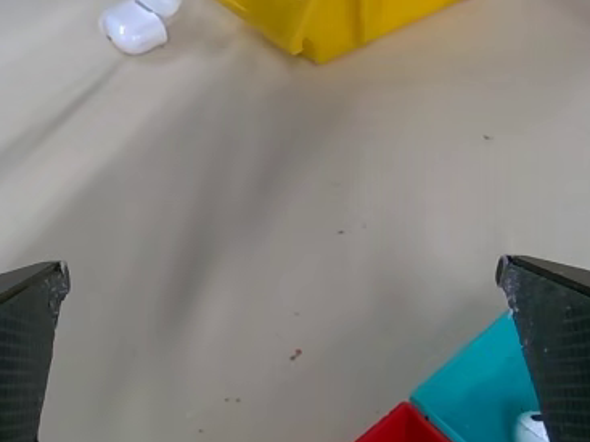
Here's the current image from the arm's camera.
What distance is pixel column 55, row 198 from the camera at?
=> ~324 mm.
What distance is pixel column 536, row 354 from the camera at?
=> ~95 mm.
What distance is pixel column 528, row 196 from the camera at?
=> ~293 mm.
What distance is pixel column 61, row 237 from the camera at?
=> ~304 mm.
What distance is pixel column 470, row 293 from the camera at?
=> ~258 mm.
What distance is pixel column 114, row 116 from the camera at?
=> ~371 mm.
